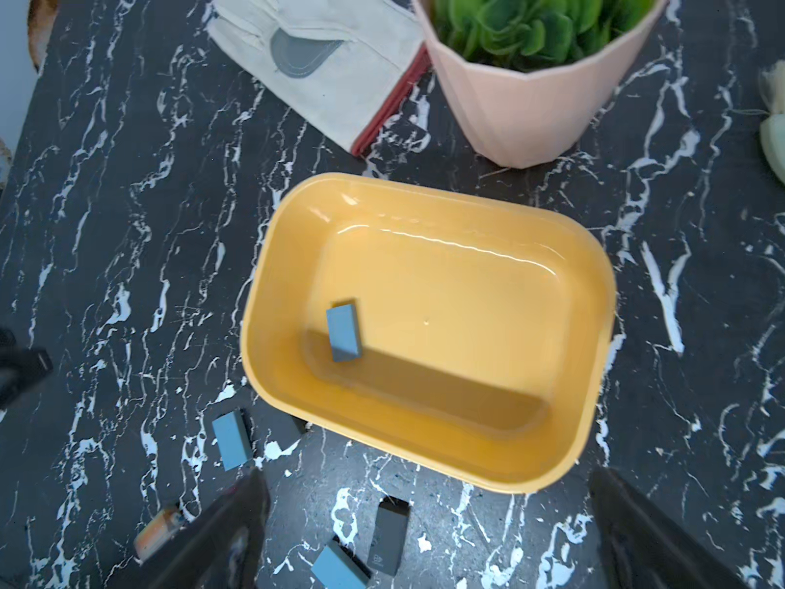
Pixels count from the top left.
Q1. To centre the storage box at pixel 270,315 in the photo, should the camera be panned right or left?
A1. left

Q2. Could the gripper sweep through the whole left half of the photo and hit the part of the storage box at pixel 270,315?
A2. yes

